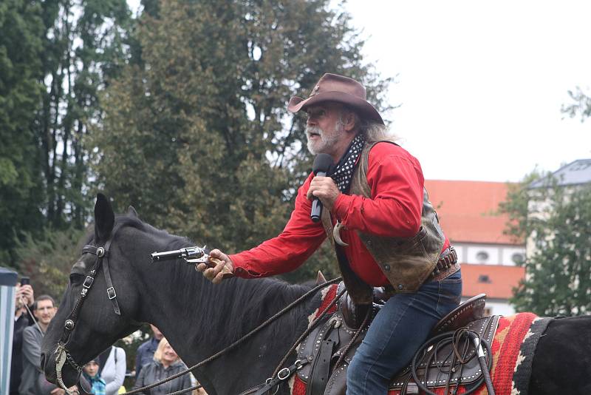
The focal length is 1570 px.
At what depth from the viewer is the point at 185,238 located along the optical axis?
10.1 metres

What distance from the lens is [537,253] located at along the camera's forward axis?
217 ft

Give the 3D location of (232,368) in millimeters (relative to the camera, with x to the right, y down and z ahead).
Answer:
(-382, 1030, 9511)

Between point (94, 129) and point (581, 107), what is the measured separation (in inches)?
736

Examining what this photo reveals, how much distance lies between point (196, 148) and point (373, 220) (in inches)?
1424

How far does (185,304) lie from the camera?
386 inches

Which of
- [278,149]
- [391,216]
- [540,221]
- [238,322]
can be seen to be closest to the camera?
[391,216]

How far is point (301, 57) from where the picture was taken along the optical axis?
45793 millimetres

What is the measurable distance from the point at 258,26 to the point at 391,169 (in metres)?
39.6

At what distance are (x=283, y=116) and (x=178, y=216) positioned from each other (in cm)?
540

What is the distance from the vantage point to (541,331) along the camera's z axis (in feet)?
25.8

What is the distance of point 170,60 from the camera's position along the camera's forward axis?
155ft

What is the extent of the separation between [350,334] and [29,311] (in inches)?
391

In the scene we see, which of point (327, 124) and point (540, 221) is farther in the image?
point (540, 221)

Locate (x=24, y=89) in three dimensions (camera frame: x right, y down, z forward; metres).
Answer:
(-10.52, -4.16, 60.89)

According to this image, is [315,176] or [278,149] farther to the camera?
[278,149]

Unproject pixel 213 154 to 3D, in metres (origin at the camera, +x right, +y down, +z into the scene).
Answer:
(-2.25, -1.19, 43.28)

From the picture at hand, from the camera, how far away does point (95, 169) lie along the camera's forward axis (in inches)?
1837

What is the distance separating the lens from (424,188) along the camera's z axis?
27.9 feet

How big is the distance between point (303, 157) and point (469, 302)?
120ft

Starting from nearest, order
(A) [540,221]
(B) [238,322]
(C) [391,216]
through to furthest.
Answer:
(C) [391,216] < (B) [238,322] < (A) [540,221]

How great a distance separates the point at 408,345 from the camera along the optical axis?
27.0ft

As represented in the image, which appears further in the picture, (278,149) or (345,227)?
(278,149)
